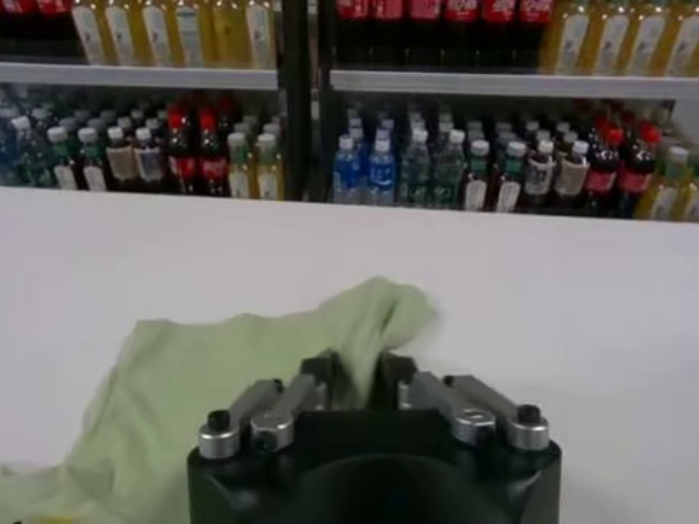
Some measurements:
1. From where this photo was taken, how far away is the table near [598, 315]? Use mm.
455 millimetres
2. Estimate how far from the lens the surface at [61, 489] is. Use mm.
303 millimetres
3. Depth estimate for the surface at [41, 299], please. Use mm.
454 millimetres
